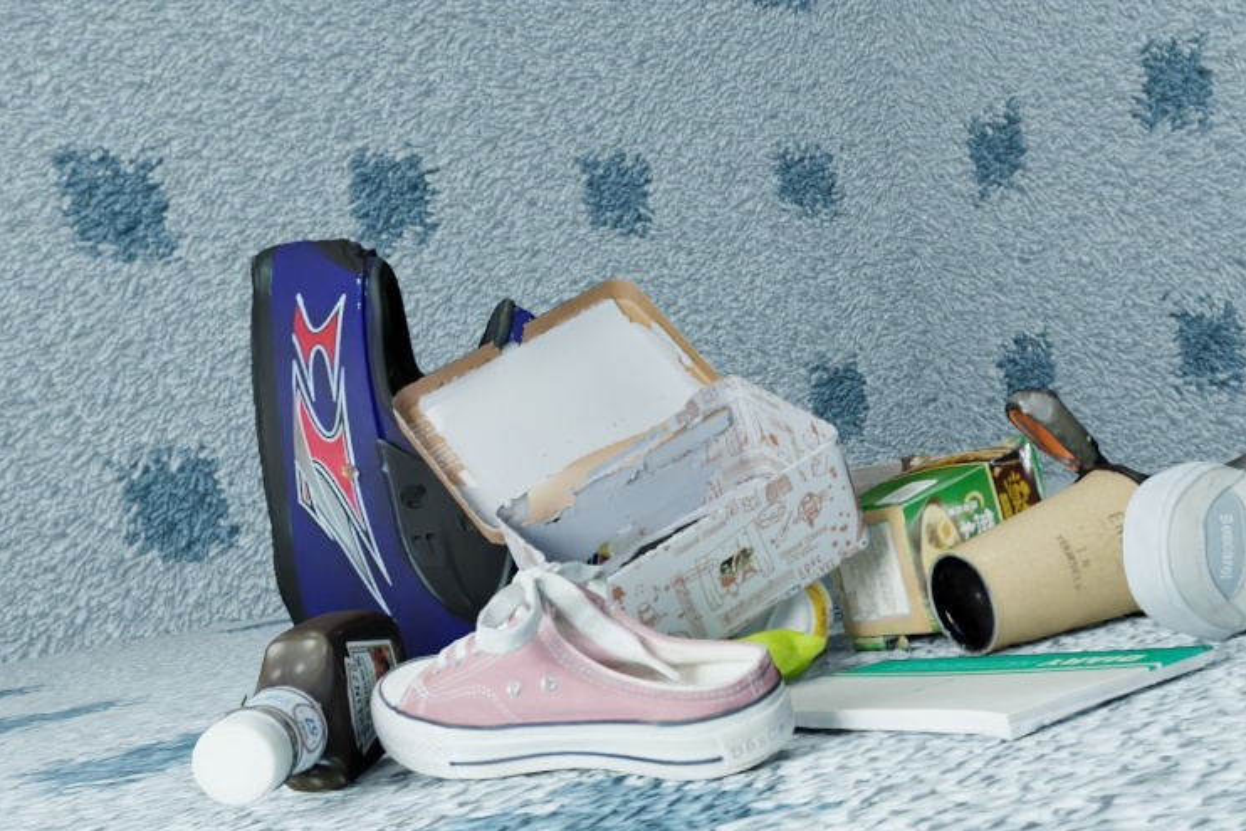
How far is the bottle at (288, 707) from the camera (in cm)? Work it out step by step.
Edges: (384, 613), (241, 805)
True size across the view: about 11.3 cm
Size in the image = sqrt((384 - 241)^2 + (805 - 613)^2) = 239 px
Focal length: about 1540 px
Distance from the camera = focal length * true size / size in the image = 1540 * 11.3 / 239 = 72.8 cm
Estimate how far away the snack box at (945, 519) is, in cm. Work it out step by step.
Edges: (904, 458), (903, 645)
True size across the view: about 11.5 cm
Size in the image = sqrt((904 - 903)^2 + (645 - 458)^2) = 187 px
Distance from the camera = focal length * true size / size in the image = 1540 * 11.5 / 187 = 94.7 cm
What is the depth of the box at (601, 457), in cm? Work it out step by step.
Edges: (474, 348), (806, 586)
True size across the view: about 24.2 cm
Size in the image = sqrt((806 - 474)^2 + (586 - 348)^2) = 408 px
Distance from the camera = focal length * true size / size in the image = 1540 * 24.2 / 408 = 91.3 cm
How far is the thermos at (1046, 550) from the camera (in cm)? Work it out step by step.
Edges: (930, 594), (1121, 540)
True size across the view: about 11.3 cm
Size in the image = sqrt((1121 - 930)^2 + (594 - 540)^2) = 198 px
Distance from the camera = focal length * true size / size in the image = 1540 * 11.3 / 198 = 87.9 cm
